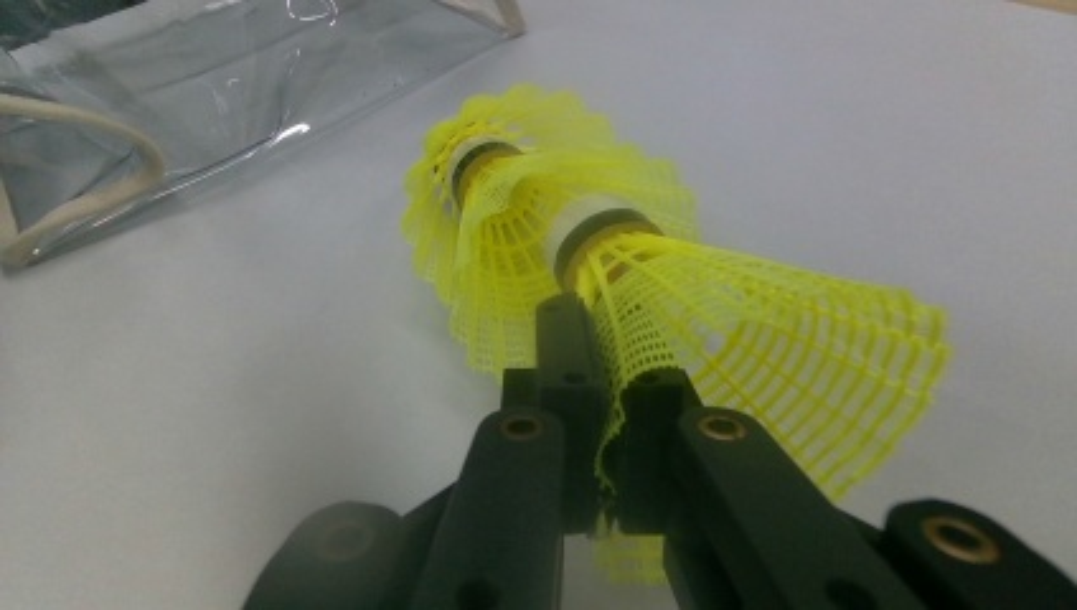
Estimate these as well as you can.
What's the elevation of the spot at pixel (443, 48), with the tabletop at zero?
0.0cm
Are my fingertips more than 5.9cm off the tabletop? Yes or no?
no
